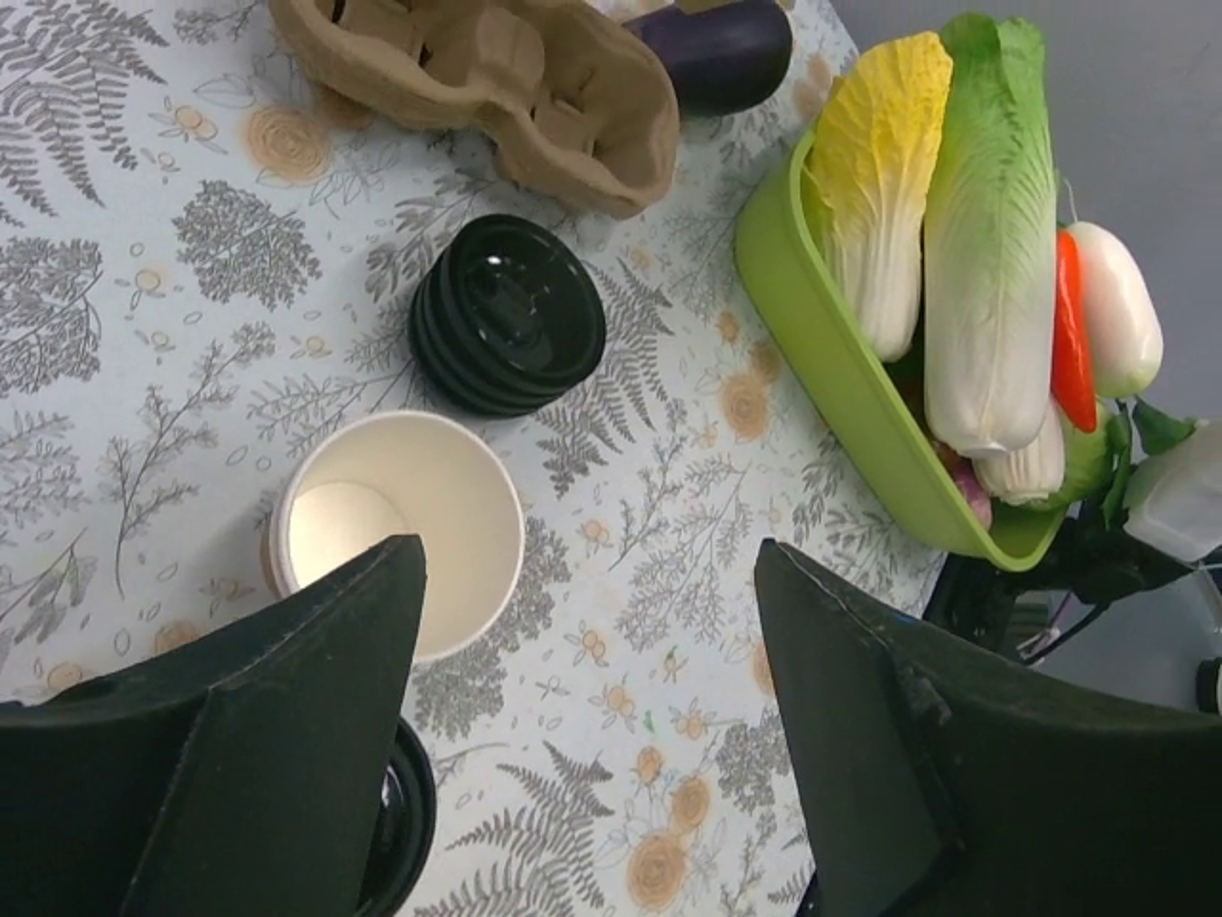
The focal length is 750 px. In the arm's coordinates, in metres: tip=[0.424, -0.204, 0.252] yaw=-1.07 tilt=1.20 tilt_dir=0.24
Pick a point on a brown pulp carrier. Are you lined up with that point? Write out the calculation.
Brown pulp carrier: pixel (575, 104)
Where the gripper would land, going straight down: (306, 605)
Offset right in the image ~ 0.114 m
Offset up in the image ~ 0.289 m
Image right, in the arm's axes = (cos(yaw), sin(yaw)) = (cos(-1.07), sin(-1.07)) = (0.480, -0.877)
Image up, in the arm's axes = (-sin(yaw), cos(yaw)) = (0.877, 0.480)
Move = offset right * image right + offset up * image up = 0.114 * (0.480, -0.877) + 0.289 * (0.877, 0.480) = (0.308, 0.039) m
Goal = tip + move = (0.424, -0.204) + (0.308, 0.039) = (0.732, -0.165) m
Length of the move = sqrt(0.308**2 + 0.039**2) = 0.310 m
Lined up (within 0.02 m)? 0.310 >= 0.02, so no
